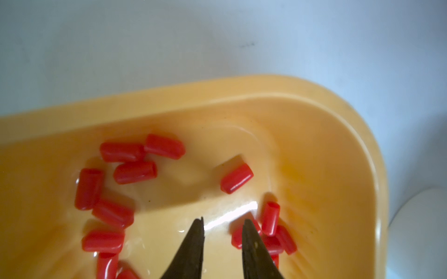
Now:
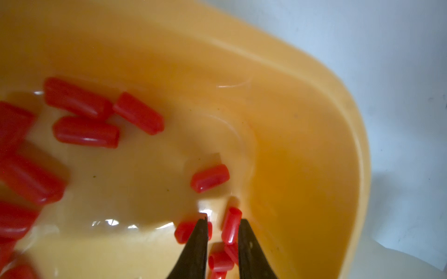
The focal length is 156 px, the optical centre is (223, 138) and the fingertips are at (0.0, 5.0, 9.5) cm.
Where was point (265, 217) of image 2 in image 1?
[300, 202]
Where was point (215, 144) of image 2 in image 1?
[234, 148]
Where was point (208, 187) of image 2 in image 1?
[236, 187]
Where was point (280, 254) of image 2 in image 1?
[321, 235]
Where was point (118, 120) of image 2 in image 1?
[151, 156]
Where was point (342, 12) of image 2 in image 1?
out of view
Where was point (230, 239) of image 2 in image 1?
[271, 231]
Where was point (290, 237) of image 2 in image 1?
[324, 217]
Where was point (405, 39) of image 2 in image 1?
out of view
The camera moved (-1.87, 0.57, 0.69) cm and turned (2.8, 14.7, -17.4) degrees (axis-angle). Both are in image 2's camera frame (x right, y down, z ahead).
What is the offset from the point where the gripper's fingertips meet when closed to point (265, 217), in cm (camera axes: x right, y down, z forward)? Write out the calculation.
Match in image 1: (300, 202)
Lens distortion: small
With the camera's turn undone = (300, 202) rotated by (-2.8, -14.7, 17.4) degrees = (235, 220)
Shift in x = 235 - 265 = -30 px
Pixels from centre = 235 - 223 = 12 px
Depth = (focal length · move right - pixels from centre · move ahead) / shift = (156 · (-1.87) - 12 · 0.69) / (-30) = (-291.72 - 8.28) / (-30) = -300 / (-30) = 10.0 cm
Right of the camera ≈ 2.8 cm
Down from the camera ≈ 4.7 cm
Offset = (right, down, depth) - fingertips = (2.8, 4.7, 10.0) - (0.0, 5.0, 9.5) = (2.8, -0.3, 0.5) cm
Would closing now pinch that exact spot? maybe
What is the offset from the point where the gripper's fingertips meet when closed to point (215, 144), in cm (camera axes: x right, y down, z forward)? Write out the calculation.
Match in image 1: (234, 148)
Lens distortion: small
With the camera's turn undone = (234, 148) rotated by (-2.8, -14.7, 17.4) degrees = (189, 153)
Shift in x = 189 - 215 = -26 px
Pixels from centre = 189 - 223 = -34 px
Depth = (focal length · move right - pixels from centre · move ahead) / shift = (156 · (-1.87) - (-34) · 0.69) / (-26) = (-291.72 - (-23.46)) / (-26) = -268.26 / (-26) = 10.3 cm
Right of the camera = (x - centre x) · depth / focal length = (215 - 223) · 10.3 / 156 = -0.5 cm
Down from the camera = (y - centre y) · depth / focal length = (144 - 138) · 10.3 / 156 = 0.4 cm
Offset = (right, down, depth) - fingertips = (-0.5, 0.4, 10.3) - (0.0, 5.0, 9.5) = (-0.5, -4.6, 0.8) cm
Would closing now pinch that exact spot? no
